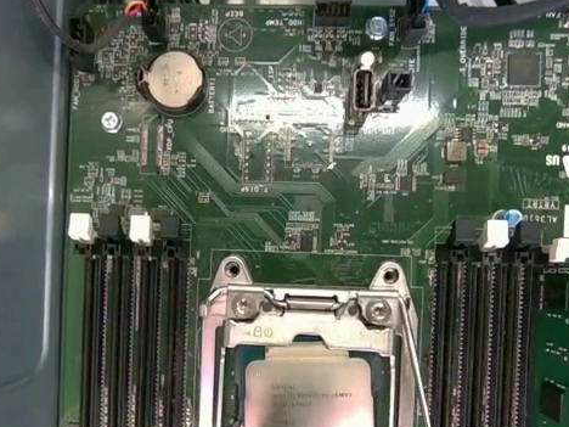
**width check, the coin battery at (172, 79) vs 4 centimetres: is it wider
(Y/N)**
N.

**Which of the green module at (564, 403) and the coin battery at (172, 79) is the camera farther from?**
coin battery

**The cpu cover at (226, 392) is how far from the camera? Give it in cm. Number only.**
17.1

